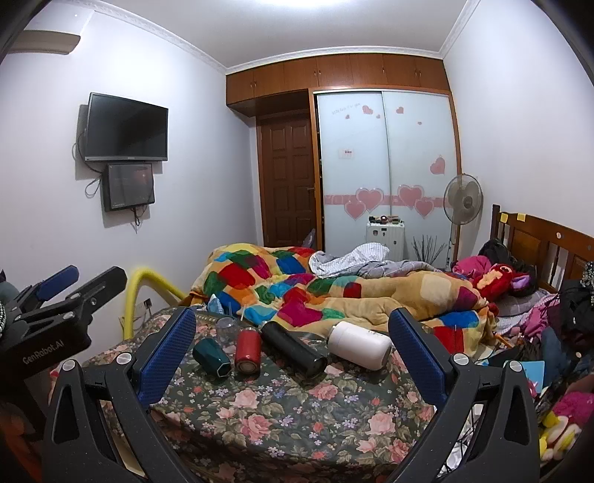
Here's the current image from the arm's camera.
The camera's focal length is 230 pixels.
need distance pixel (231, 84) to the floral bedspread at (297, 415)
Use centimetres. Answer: 305.8
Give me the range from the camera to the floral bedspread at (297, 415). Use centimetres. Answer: 35.3
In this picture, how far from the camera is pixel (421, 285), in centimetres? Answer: 74.8
